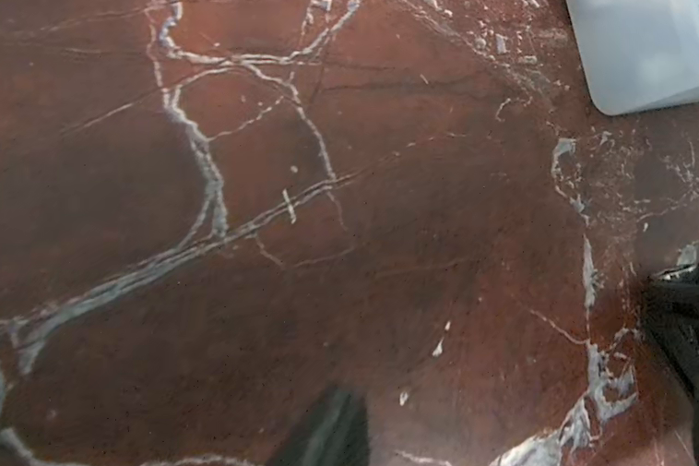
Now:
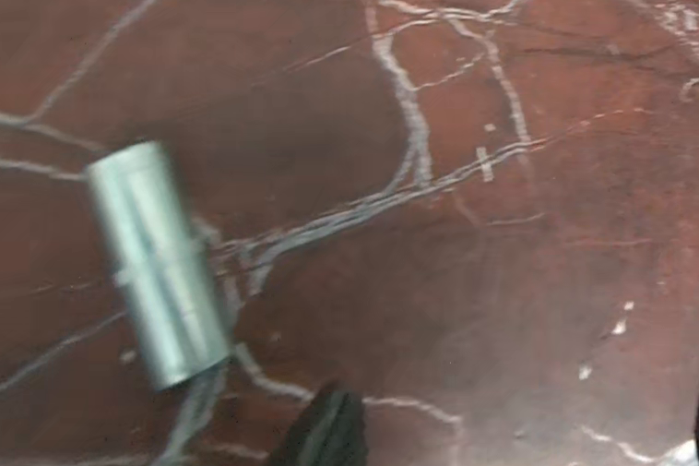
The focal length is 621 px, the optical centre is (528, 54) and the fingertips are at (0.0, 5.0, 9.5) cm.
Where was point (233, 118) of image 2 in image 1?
out of view
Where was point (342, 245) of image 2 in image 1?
[129, 309]
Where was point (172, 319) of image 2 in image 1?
out of view
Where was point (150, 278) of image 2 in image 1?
out of view
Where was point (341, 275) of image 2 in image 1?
[128, 339]
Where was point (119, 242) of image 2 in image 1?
out of view
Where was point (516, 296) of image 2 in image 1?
[327, 333]
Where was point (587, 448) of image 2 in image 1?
out of view
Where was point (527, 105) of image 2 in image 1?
[334, 143]
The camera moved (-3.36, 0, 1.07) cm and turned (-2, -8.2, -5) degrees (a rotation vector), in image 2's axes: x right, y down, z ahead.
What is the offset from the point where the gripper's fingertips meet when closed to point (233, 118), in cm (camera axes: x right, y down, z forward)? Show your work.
In image 1: out of view, so can't triangulate
Depth ≈ 15.9 cm
Right of the camera = (x - centre x) * depth / focal length = (233 - 528) * 15.9 / 621 = -7.6 cm
Down from the camera = (y - centre y) * depth / focal length = (118 - 54) * 15.9 / 621 = 1.6 cm
Offset = (right, down, depth) - fingertips = (-7.6, 1.6, 15.9) - (0.0, 5.0, 9.5) = (-7.6, -3.4, 6.4) cm
Between the fingers? no
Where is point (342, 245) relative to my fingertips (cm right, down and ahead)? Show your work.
In image 1: (129, 309)
Lens distortion: small
With the camera's turn undone = (129, 309) rotated by (2, 8.2, 5) degrees = (231, 237)
Shift in x = 231 - 342 = -111 px
Pixels from centre = 231 - 528 = -297 px
Depth = (focal length * move right - pixels from centre * move ahead) / shift = (621 * (-3.36) - (-297) * 1.07) / (-111) = (-2086.56 - (-317.79)) / (-111) = -1768.77 / (-111) = 15.9 cm
Right of the camera ≈ -4.8 cm
Down from the camera ≈ 4.6 cm
Offset = (right, down, depth) - fingertips = (-4.8, 4.6, 15.9) - (0.0, 5.0, 9.5) = (-4.8, -0.4, 6.4) cm
Between the fingers? no
